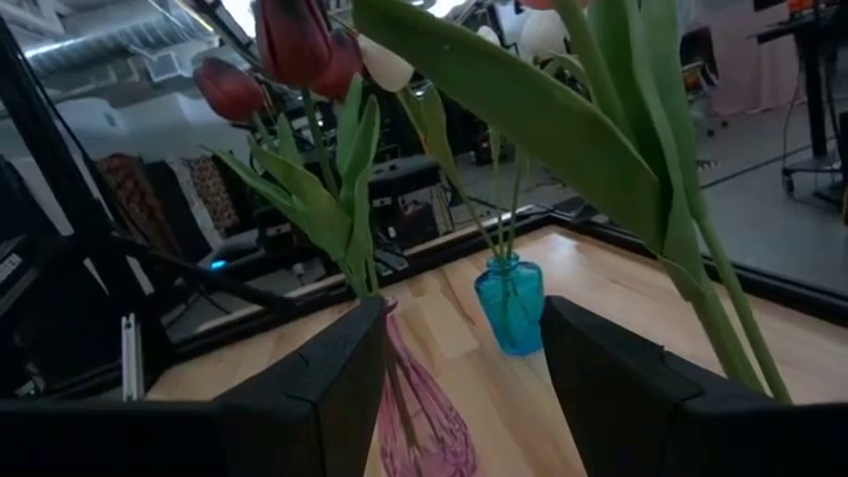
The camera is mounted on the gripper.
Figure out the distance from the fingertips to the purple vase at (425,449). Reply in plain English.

Distance from the claw tips to the purple vase at (425,449) is estimated at 9.8 inches.

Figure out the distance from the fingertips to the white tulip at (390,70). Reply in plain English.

Distance from the claw tips to the white tulip at (390,70) is estimated at 10.0 inches.

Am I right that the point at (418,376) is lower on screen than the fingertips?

Yes.

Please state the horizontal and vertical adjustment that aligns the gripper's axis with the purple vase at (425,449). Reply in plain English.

To center the purple vase at (425,449) on the tool axis, the gripper moves 0.5 inches to the left and 7.9 inches down.

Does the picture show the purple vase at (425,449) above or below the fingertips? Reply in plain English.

The purple vase at (425,449) appears below the fingertips in the picture.

